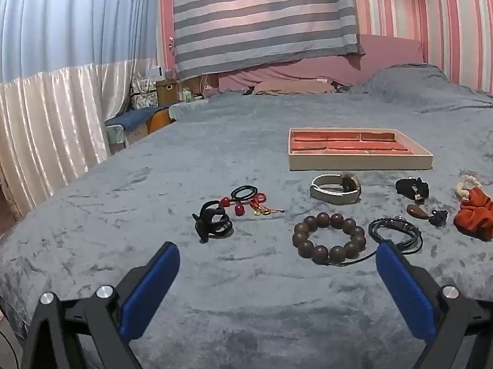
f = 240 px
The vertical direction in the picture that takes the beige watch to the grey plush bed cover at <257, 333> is down.
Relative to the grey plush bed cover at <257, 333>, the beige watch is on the right in the image.
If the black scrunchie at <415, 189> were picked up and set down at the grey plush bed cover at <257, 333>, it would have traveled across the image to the left.
